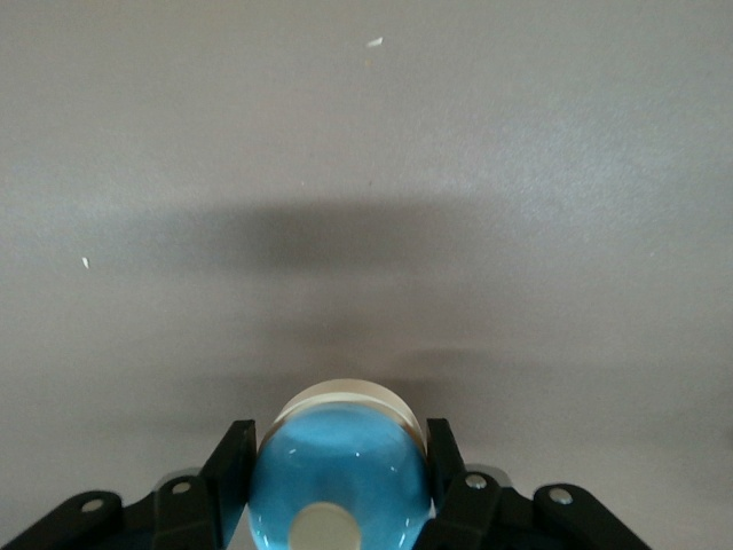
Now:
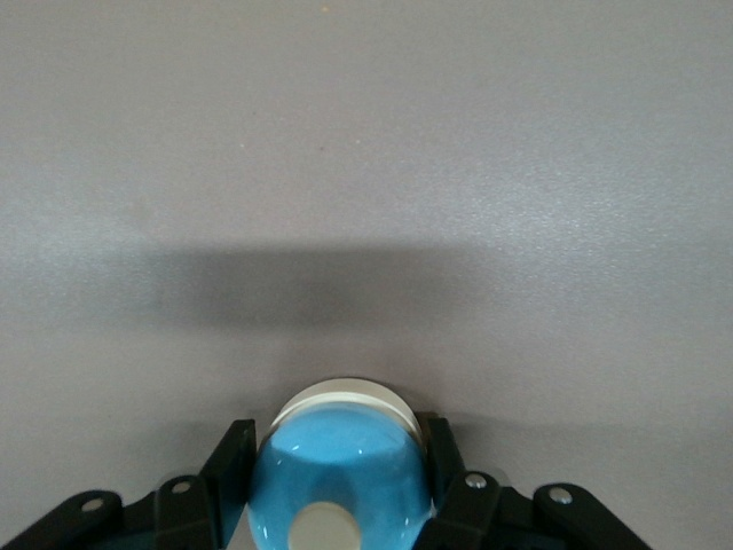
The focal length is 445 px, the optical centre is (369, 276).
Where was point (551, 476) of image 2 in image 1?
[568, 441]
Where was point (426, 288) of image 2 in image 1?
[463, 297]
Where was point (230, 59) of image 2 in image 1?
[290, 111]
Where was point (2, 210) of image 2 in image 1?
[111, 245]
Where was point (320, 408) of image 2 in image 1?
moved
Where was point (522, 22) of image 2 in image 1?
[540, 70]
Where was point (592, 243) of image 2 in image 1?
[601, 256]
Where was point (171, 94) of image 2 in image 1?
[241, 144]
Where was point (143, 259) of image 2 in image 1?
[229, 281]
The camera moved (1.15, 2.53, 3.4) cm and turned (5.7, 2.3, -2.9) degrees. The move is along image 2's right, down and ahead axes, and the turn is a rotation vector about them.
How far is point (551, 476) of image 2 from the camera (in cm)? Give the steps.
In image 1: (568, 441)
Lens distortion: small
Corrected for the turn = (568, 441) rotated by (-5.7, -2.3, 2.9) degrees = (545, 500)
Disparity in y = 500 - 476 = 24 px
Pixels from centre = 500 - 276 = 224 px
Depth = (focal length * move down - pixels from centre * move ahead) / disparity = (445 * 2.53 - 224 * 3.4) / 24 = (1125.85 - 761.6) / 24 = 364.25 / 24 = 15.2 cm
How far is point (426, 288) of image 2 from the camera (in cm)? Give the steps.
In image 1: (463, 297)
Lens distortion: small
Corrected for the turn = (463, 297) rotated by (-5.7, -2.3, 2.9) degrees = (443, 346)
Disparity in y = 346 - 288 = 58 px
Pixels from centre = 346 - 276 = 70 px
Depth = (focal length * move down - pixels from centre * move ahead) / disparity = (445 * 2.53 - 70 * 3.4) / 58 = (1125.85 - 238) / 58 = 887.85 / 58 = 15.3 cm
